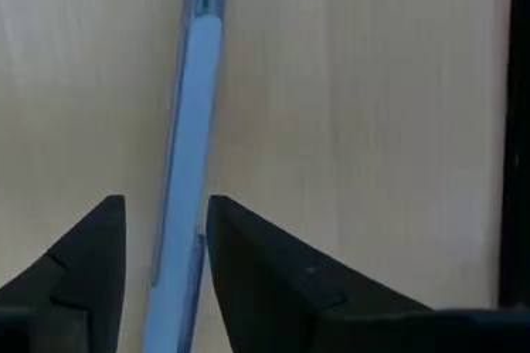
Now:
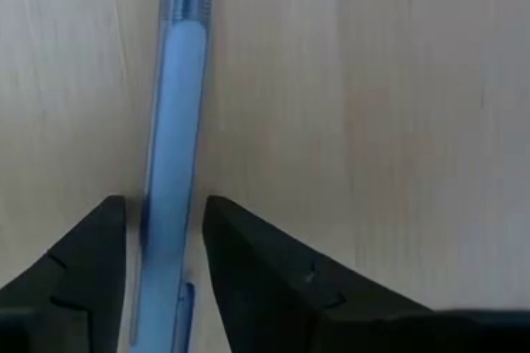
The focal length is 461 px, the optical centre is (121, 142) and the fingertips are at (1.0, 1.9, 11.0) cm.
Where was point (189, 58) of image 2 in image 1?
[208, 49]
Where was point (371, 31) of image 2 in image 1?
[351, 29]
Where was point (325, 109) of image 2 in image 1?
[312, 94]
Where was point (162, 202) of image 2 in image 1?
[181, 171]
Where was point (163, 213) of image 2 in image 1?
[182, 178]
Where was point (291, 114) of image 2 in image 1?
[285, 97]
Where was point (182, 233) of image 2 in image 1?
[197, 195]
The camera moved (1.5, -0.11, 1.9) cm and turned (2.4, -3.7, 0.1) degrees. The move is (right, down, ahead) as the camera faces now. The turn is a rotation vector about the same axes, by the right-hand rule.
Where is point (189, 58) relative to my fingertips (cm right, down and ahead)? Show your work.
Match in image 1: (208, 49)
Lens distortion: small
Without the rotation = (208, 49) rotated by (-2.4, 3.7, -0.1) degrees = (238, 68)
Parallax in x = 238 - 189 = 49 px
Pixels from centre = 238 - 121 = 117 px
Depth = (focal length × move right - pixels from centre × move ahead) / parallax = (461 × 1.5 - 117 × 1.9) / 49 = (691.5 - 222.3) / 49 = 469.2 / 49 = 9.6 cm
Right of the camera = (x - centre x) × depth / focal length = (189 - 121) × 9.6 / 461 = 1.4 cm
Down from the camera = (y - centre y) × depth / focal length = (58 - 142) × 9.6 / 461 = -1.7 cm
From the fingertips = (right, down, depth) - fingertips = (1.4, -1.7, 9.6) - (1.0, 1.9, 11.0) = (0.4, -3.6, -1.4) cm
Between the fingers? no
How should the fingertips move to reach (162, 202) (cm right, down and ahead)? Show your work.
Match in image 1: (181, 171)
Lens distortion: small
Without the rotation = (181, 171) rotated by (-2.4, 3.7, -0.1) degrees = (212, 191)
Parallax in x = 212 - 162 = 50 px
Pixels from centre = 212 - 121 = 91 px
Depth = (focal length × move right - pixels from centre × move ahead) / parallax = (461 × 1.5 - 91 × 1.9) / 50 = (691.5 - 172.9) / 50 = 518.6 / 50 = 10.4 cm
Right of the camera = (x - centre x) × depth / focal length = (162 - 121) × 10.4 / 461 = 0.9 cm
Down from the camera = (y - centre y) × depth / focal length = (202 - 142) × 10.4 / 461 = 1.4 cm
From the fingertips = (right, down, depth) - fingertips = (0.9, 1.4, 10.4) - (1.0, 1.9, 11.0) = (-0.1, -0.5, -0.6) cm
Between the fingers? yes
